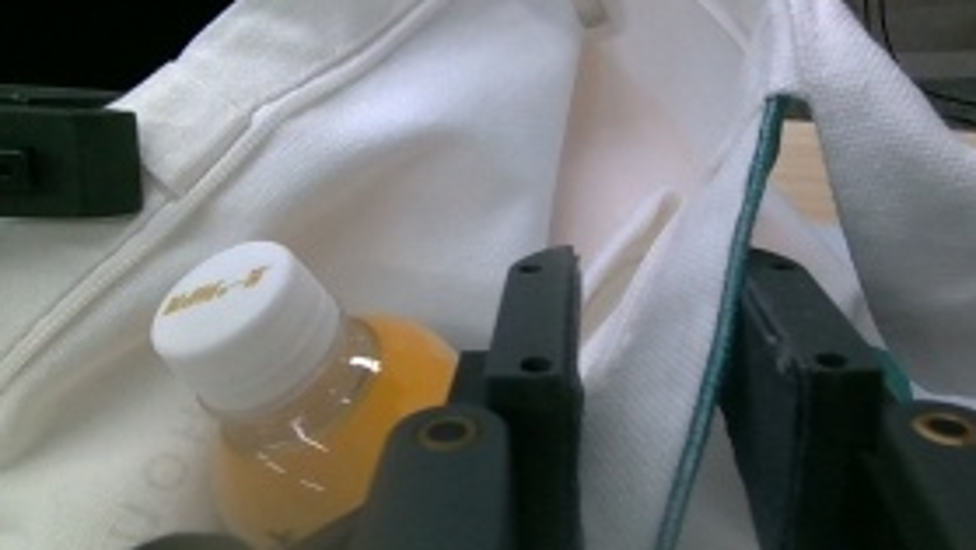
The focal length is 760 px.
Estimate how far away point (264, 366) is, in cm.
14.0
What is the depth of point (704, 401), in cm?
9.1
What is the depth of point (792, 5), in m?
0.110
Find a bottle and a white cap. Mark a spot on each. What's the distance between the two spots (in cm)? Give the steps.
Bottle: pixel (309, 376), depth ~ 14.6 cm
White cap: pixel (246, 324), depth ~ 13.6 cm
Gap in the image plane ~ 1.3 cm
Depth gap = 14.6 - 13.6 = 1.0 cm
Distance = sqrt(gap in the image plane**2 + depth gap**2) = sqrt(1.3**2 + 1.0**2) = 1.6 cm
